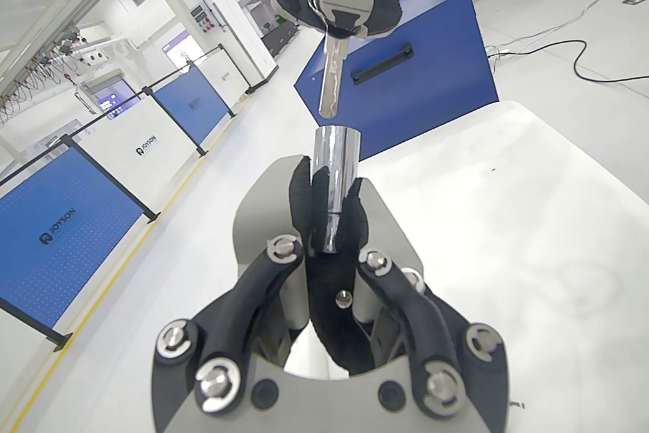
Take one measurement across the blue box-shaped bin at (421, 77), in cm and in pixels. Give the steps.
Actual size ≈ 39.8 cm
Opposite edges: (307, 106), (479, 31)
Size in the image = √((479 - 307)² + (106 - 31)²) = 188 px
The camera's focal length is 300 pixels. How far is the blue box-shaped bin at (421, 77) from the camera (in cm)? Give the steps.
Depth = focal length · actual size / size in the image = 300 · 39.8 / 188 = 63.5 cm
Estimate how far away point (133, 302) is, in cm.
207.0
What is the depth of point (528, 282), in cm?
32.0
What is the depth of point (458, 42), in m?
0.603
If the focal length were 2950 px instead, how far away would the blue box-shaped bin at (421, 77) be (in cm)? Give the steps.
Depth = focal length · actual size / size in the image = 2950 · 39.8 / 188 = 624.5 cm
